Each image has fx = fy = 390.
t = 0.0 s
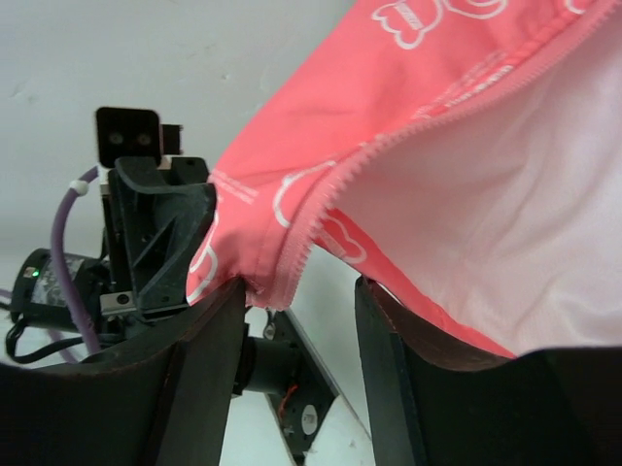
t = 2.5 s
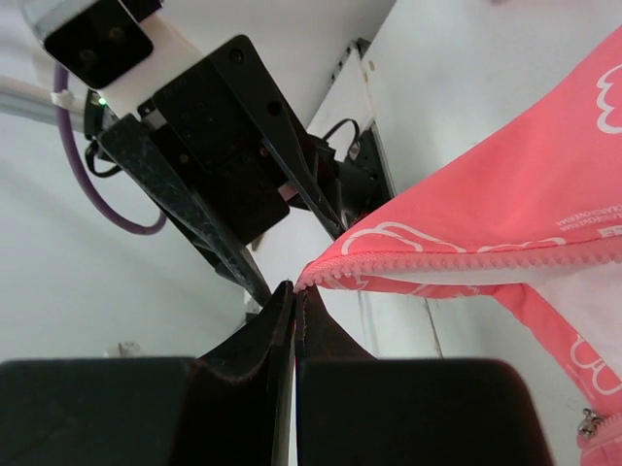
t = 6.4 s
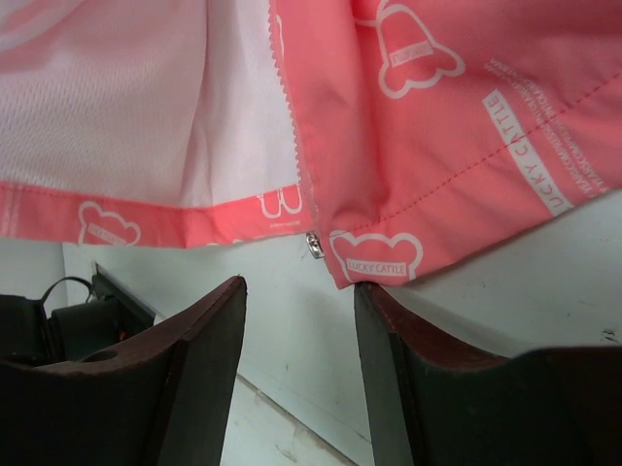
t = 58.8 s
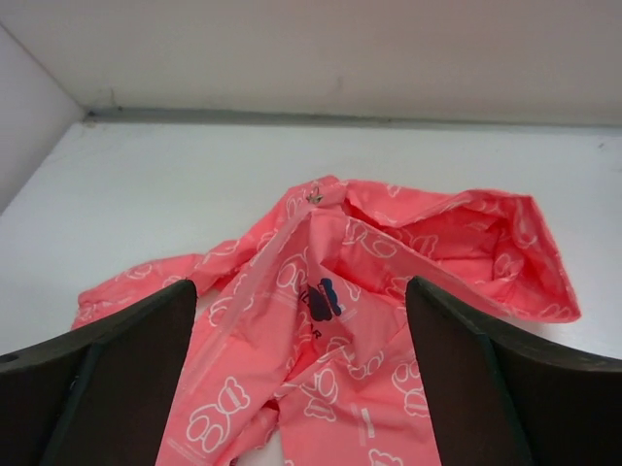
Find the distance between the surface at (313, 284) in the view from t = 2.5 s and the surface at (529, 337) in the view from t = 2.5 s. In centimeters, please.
About 21.9cm
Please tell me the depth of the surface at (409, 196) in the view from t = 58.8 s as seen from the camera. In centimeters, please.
About 42.5cm
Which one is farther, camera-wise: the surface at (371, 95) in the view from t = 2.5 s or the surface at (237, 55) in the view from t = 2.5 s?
The surface at (371, 95) in the view from t = 2.5 s
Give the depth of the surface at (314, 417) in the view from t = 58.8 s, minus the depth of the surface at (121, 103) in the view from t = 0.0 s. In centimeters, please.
-20.8cm
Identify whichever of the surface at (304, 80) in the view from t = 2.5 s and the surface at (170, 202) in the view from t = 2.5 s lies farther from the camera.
The surface at (304, 80) in the view from t = 2.5 s
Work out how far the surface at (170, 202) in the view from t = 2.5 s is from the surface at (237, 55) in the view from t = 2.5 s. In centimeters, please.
About 8.2cm
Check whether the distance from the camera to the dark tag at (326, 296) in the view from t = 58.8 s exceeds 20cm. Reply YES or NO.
YES
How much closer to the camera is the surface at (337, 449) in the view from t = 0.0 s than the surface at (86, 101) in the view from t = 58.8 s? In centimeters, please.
46.6cm
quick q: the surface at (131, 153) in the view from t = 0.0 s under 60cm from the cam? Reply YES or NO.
YES
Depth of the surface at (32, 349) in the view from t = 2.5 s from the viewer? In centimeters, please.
About 82.4cm
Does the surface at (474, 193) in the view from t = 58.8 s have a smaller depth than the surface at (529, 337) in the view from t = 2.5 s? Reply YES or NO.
NO
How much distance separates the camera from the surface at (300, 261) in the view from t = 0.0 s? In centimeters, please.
About 13.1cm
